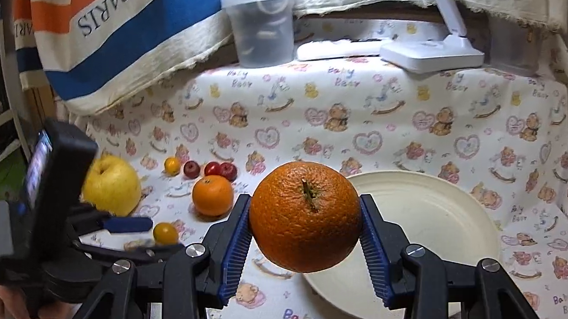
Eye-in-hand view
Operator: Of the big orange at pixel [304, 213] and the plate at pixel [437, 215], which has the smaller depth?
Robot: big orange
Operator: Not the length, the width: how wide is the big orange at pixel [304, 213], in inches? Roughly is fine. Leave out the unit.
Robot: 2
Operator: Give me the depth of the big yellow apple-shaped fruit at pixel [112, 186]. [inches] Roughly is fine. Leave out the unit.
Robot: 10
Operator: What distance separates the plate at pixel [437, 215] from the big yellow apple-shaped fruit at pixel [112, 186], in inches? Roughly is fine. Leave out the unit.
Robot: 15
